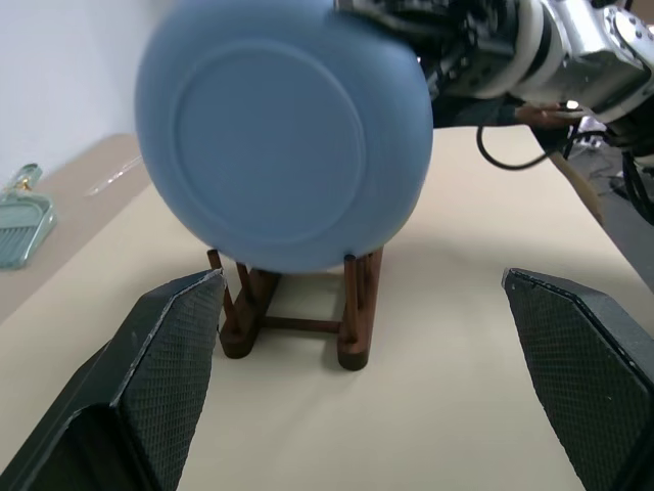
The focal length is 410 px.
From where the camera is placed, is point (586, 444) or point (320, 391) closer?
point (586, 444)

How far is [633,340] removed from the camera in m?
0.065

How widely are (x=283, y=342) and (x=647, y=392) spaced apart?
293 mm

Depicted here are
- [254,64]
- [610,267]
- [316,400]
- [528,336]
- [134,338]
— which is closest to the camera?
[134,338]

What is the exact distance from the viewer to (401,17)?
0.709 feet

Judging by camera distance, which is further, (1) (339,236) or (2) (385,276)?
(2) (385,276)

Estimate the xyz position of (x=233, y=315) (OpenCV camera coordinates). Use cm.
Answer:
(-7.3, 5.2, 32.0)

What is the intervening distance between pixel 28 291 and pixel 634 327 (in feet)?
1.667

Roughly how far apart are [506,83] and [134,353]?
0.276m

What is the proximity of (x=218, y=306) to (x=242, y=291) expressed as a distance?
0.891 feet

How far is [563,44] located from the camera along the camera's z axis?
24.8 centimetres

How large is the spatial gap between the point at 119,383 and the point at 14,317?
42.4 cm

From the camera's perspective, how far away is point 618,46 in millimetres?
267

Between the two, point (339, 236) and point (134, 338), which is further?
point (339, 236)

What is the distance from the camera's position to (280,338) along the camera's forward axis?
338mm

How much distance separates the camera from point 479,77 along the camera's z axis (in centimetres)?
25.3

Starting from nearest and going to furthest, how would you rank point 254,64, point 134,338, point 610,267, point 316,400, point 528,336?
point 134,338 → point 528,336 → point 254,64 → point 316,400 → point 610,267

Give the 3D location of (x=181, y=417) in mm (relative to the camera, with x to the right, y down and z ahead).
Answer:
(-27, 31, 74)

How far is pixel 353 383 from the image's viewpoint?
29.6cm

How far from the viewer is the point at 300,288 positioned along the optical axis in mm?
385

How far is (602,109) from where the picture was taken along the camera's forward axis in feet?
0.995

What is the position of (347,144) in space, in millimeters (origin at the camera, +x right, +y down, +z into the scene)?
(12, -59, 222)

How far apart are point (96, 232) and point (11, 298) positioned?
0.401ft
